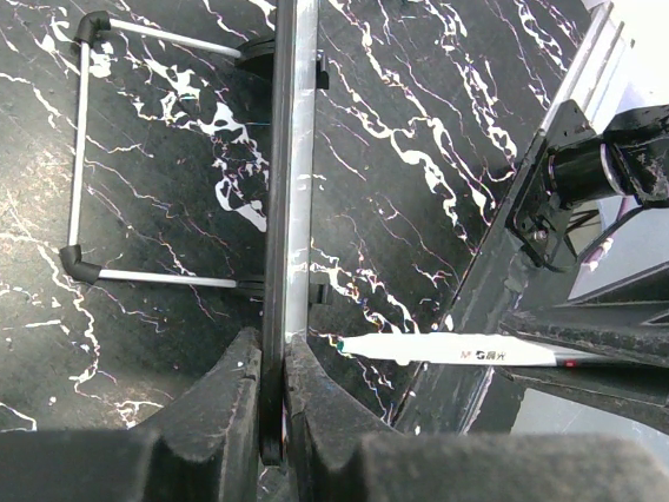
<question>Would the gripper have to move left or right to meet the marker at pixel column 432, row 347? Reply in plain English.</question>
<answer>From the hand's current position, the marker at pixel column 432, row 347 is to the right.</answer>
